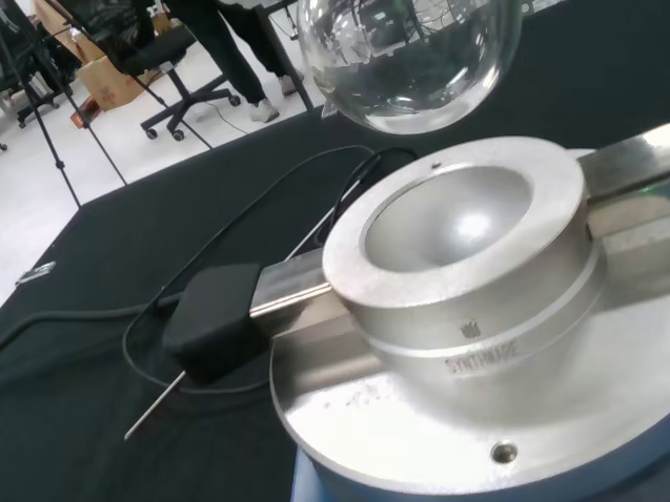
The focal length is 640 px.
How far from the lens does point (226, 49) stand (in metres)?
3.425

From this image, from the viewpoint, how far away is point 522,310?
15.9cm

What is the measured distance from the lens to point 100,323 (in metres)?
0.511

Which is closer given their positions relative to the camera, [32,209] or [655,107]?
[655,107]

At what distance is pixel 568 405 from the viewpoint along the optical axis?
0.489ft

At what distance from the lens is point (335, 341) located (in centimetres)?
20.3

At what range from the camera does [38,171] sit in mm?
4607

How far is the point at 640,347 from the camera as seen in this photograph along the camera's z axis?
0.502ft

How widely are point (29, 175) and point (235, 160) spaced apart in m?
4.487

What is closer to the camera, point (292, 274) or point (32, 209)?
point (292, 274)

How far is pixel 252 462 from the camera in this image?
1.037ft

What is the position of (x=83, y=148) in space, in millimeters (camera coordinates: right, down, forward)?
(-1817, -743, 4695)

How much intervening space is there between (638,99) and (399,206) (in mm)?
292

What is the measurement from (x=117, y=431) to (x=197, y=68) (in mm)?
4604

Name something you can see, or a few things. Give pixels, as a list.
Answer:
- glass bulb [407,58]

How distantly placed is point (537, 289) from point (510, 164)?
4.7cm

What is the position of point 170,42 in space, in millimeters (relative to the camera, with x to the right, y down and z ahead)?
(-948, -1211, 3753)

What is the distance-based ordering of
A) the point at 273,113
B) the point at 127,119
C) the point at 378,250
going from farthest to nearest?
the point at 127,119 → the point at 273,113 → the point at 378,250
